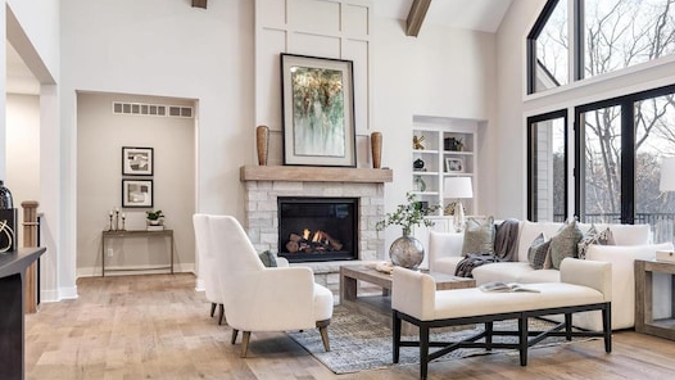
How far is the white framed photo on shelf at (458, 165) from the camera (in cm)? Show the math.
Endpoints: (444, 165), (472, 164)
Physical span ≈ 40.0 cm
Span in the image = √((472 - 444)² + (165 - 164)²) = 28 px
Focal length ≈ 590 px
Depth = focal length × physical span / span in the image = 590 × 40.0 / 28 = 842.9 cm
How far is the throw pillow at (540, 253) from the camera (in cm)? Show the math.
Endpoints: (543, 233), (532, 268)
Physical span ≈ 31.4 cm
Span in the image = √((543 - 532)² + (268 - 233)²) = 37 px
Depth = focal length × physical span / span in the image = 590 × 31.4 / 37 = 500.7 cm
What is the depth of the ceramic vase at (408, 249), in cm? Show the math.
Endpoints: (405, 229), (405, 268)
Physical span ≈ 31.3 cm
Span in the image = 268 - 229 = 39 px
Depth = focal length × physical span / span in the image = 590 × 31.3 / 39 = 473.5 cm
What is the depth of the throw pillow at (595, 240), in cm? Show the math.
Endpoints: (578, 244), (614, 244)
Physical span ≈ 29.0 cm
Span in the image = 614 - 578 = 36 px
Depth = focal length × physical span / span in the image = 590 × 29.0 / 36 = 475.3 cm
